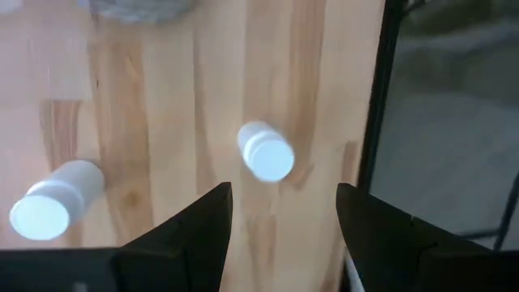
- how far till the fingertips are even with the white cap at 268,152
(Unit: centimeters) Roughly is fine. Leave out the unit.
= 10
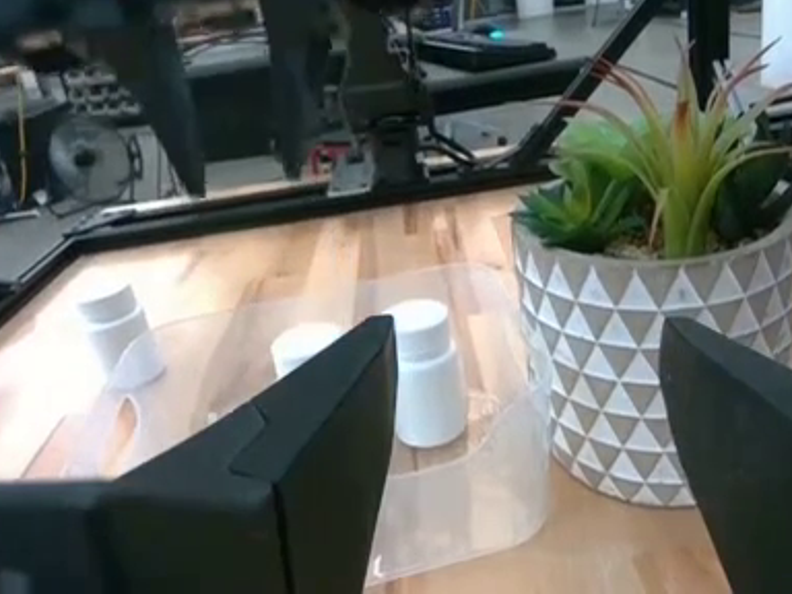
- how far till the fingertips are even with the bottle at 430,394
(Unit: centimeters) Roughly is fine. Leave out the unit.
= 21
